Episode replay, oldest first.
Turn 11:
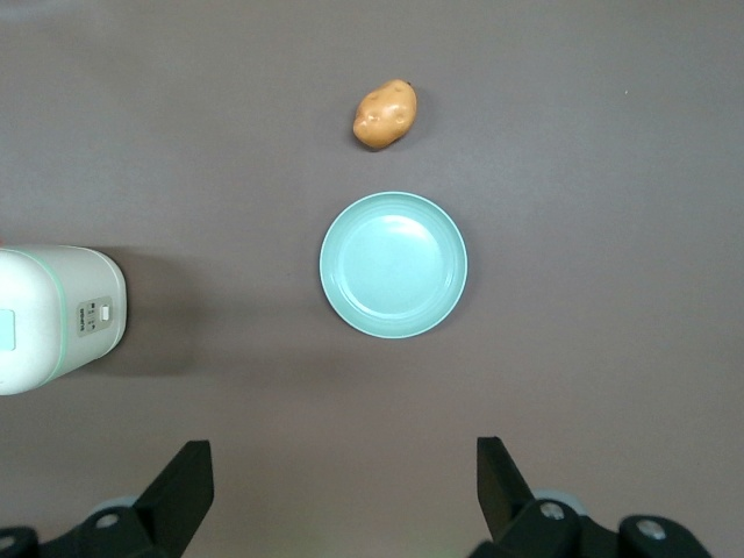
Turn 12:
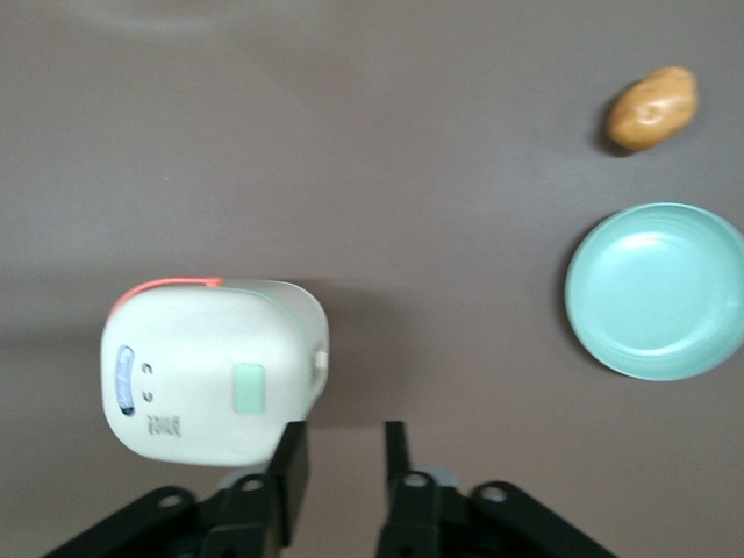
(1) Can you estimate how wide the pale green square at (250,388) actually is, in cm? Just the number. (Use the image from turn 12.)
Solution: 2.7
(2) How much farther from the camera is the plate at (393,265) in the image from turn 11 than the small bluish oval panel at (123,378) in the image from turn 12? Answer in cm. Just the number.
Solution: 22.1
